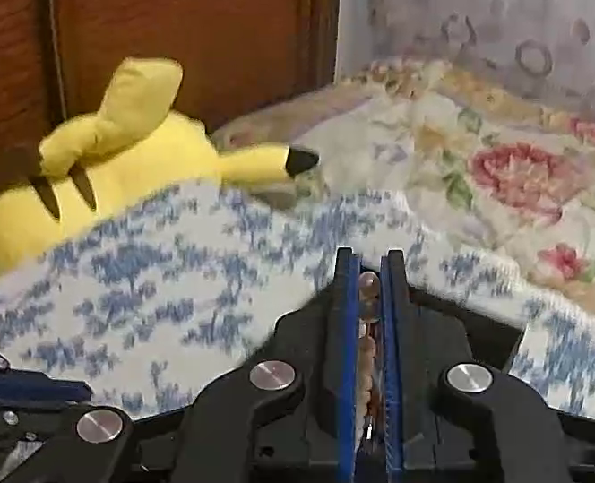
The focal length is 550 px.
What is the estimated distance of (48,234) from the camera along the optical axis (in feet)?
2.14

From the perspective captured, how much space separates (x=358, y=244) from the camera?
80.9cm

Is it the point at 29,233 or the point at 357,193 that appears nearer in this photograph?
the point at 29,233

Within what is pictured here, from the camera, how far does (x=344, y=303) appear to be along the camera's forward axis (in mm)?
106

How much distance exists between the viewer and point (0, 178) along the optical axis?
66.0 centimetres

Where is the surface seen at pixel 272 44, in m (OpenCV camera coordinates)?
(-0.068, -0.485, 1.313)

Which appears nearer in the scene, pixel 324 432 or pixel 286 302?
pixel 324 432

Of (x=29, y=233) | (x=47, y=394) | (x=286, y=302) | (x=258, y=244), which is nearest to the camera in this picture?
(x=47, y=394)

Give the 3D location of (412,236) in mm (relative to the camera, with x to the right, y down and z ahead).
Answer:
(174, -6, 832)

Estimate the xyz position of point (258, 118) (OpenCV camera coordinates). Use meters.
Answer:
(-0.087, -0.265, 1.187)

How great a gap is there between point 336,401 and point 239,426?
16 millimetres

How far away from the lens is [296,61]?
1.41 meters

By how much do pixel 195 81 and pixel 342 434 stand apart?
116.4cm

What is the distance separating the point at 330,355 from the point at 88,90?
0.98m

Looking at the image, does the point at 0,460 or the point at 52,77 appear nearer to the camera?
the point at 0,460

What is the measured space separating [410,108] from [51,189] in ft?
2.93

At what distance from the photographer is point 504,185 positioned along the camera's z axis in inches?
42.58

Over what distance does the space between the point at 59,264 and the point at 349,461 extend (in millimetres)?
436

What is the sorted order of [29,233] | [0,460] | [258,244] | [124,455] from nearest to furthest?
[124,455] < [0,460] < [258,244] < [29,233]

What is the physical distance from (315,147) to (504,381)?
1051 millimetres

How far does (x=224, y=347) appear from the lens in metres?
0.39

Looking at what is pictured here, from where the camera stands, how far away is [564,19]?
5.802 feet

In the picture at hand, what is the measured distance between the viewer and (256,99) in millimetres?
1351
